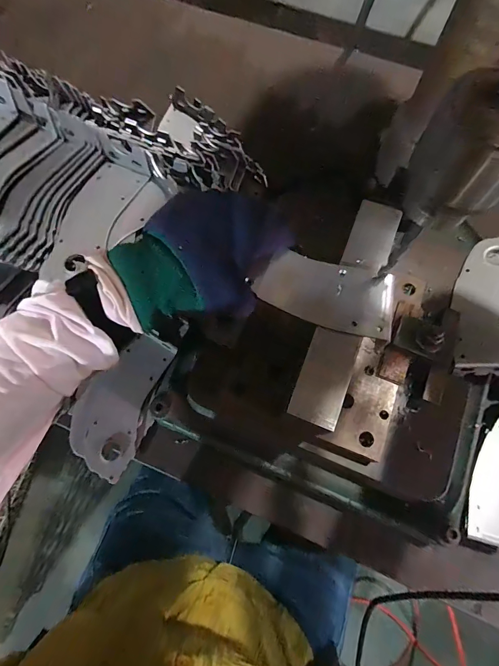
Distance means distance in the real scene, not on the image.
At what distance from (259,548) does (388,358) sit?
0.362 meters

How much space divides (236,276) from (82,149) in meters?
0.276

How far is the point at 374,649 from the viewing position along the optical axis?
948 mm

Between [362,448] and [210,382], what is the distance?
7.15 inches

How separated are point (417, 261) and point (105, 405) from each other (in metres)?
0.435

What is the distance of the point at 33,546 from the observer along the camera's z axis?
104.5cm

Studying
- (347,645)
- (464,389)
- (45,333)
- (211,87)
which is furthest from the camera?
(347,645)

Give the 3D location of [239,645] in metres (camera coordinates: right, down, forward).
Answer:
(-0.010, 0.313, 0.359)

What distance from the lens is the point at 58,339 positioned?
0.807 feet

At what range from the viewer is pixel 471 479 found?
15.70 inches

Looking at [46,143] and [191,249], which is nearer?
[191,249]

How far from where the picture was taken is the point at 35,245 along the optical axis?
14.43 inches

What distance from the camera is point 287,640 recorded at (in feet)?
1.426

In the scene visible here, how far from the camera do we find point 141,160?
40.6 cm

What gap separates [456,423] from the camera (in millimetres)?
397

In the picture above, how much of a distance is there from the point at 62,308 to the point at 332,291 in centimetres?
21.0

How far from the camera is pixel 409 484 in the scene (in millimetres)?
397

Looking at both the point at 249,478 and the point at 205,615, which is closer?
the point at 205,615

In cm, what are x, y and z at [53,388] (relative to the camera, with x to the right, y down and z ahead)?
(-14.5, 4.1, 26.4)

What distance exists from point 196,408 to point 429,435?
268mm

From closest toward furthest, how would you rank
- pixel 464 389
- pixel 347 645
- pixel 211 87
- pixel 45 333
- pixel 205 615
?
1. pixel 45 333
2. pixel 205 615
3. pixel 464 389
4. pixel 211 87
5. pixel 347 645

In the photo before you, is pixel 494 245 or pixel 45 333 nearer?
pixel 45 333

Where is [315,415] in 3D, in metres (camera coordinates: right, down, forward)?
(0.051, 0.064, 0.280)
